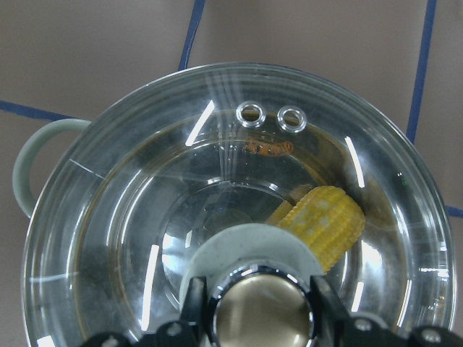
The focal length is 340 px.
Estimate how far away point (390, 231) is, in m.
0.220
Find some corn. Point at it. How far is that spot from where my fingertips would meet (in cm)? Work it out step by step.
Where the fingertips would meet: at (257, 294), depth ≈ 16.0 cm
Corn: at (327, 220), depth ≈ 23.6 cm
Forward = object depth - fingertip depth = 23.6 - 16.0 = 7.6 cm
Right of the fingertips ≈ 5.4 cm
Down from the fingertips ≈ -2.5 cm
Distance = √(forward² + right² + down²) = √(7.6² + 5.4² + (-2.5)²) = 9.7 cm
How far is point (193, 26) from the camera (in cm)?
34.1
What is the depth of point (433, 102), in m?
0.349
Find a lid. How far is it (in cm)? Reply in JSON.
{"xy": [200, 153], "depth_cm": 26.3}
